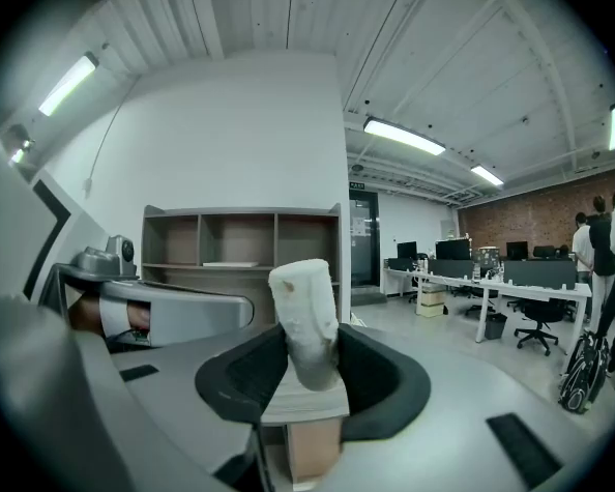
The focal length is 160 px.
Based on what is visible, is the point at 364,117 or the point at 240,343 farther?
the point at 364,117

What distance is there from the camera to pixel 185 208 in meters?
0.653

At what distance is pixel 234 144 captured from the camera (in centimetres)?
69.6

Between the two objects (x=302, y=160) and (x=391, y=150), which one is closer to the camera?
(x=302, y=160)

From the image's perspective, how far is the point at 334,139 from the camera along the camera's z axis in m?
0.771

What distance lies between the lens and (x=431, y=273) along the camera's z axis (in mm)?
2162

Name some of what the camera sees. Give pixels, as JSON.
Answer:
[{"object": "desk", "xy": [312, 443]}]

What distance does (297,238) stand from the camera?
72.5cm

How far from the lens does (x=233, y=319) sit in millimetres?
102

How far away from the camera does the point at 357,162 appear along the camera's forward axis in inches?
93.97

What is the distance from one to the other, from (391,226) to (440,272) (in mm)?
1976

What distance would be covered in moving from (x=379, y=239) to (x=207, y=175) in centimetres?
378.2

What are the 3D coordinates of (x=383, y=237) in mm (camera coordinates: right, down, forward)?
(1908, -209, 3692)

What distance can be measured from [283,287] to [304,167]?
0.770 metres

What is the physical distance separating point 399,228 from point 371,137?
2.511 m

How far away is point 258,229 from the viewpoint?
0.704 m

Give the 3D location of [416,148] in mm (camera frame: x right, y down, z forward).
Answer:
(1873, -1689, 2112)

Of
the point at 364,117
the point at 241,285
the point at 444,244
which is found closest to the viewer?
the point at 241,285
